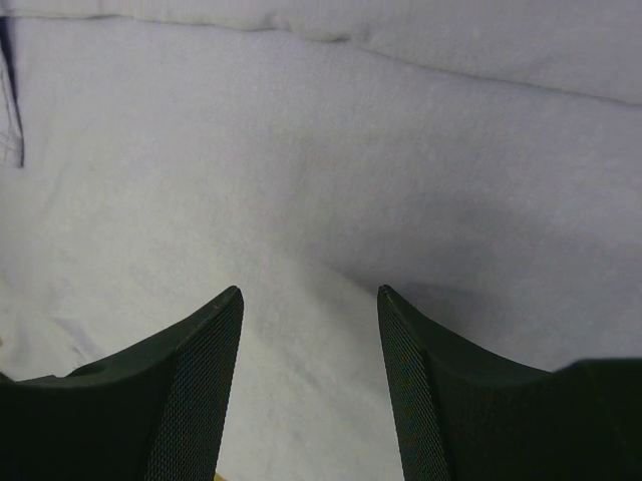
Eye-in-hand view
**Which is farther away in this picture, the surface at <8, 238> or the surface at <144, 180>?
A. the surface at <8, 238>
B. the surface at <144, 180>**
A

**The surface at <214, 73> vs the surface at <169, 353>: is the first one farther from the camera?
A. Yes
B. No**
A

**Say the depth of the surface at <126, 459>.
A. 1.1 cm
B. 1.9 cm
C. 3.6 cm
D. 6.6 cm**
D

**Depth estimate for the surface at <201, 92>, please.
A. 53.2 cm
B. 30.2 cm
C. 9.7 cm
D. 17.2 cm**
D

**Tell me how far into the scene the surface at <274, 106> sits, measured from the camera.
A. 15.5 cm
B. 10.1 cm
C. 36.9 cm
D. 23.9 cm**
A

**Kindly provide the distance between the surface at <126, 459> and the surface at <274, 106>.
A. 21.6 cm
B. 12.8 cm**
B

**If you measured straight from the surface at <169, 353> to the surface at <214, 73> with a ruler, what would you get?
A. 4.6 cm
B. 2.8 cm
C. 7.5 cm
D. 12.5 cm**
D

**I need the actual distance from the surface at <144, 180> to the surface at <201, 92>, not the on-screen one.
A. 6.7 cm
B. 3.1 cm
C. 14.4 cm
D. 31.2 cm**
A

